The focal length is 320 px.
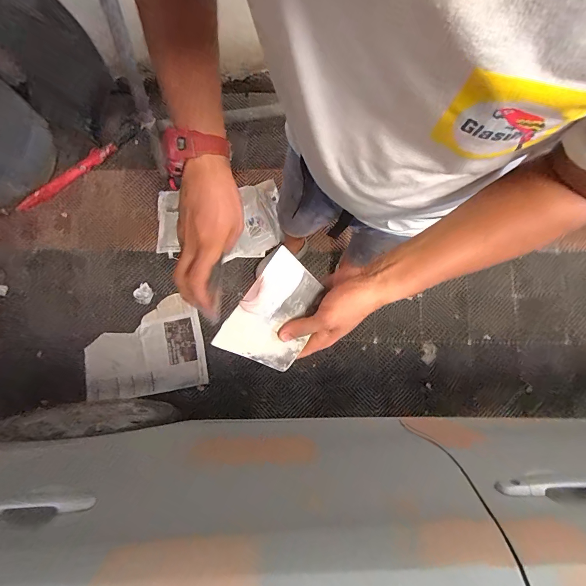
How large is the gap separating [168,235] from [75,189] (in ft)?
1.699

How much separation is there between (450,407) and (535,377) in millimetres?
398

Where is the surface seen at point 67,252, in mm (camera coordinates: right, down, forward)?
(-1051, -189, 1477)

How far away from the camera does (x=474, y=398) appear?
1.287 meters

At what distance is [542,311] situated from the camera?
1.376 m

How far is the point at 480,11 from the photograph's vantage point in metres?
0.172

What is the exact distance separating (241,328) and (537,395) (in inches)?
56.51

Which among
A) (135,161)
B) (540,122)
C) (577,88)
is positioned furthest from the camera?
(135,161)

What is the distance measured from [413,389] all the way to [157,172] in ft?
4.905

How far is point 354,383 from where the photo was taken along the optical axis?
1.349 metres

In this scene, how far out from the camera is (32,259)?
1450 millimetres

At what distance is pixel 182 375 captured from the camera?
4.513 ft

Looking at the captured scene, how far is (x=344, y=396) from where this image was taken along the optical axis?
1.337m

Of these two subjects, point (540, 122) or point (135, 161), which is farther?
point (135, 161)

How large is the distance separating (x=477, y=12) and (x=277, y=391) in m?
1.326

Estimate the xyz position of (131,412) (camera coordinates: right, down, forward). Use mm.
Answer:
(-615, 453, 1208)

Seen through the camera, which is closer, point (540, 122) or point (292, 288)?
point (540, 122)

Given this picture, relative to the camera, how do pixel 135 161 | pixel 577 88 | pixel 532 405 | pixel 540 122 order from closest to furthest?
pixel 577 88 → pixel 540 122 → pixel 532 405 → pixel 135 161

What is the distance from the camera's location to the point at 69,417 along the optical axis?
111.2 cm

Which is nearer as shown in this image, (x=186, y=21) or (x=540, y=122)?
(x=540, y=122)

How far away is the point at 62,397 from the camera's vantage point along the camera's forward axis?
1315mm

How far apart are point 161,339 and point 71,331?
0.383 meters

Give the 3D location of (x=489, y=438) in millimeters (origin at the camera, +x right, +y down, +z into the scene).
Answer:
(760, 565, 1230)
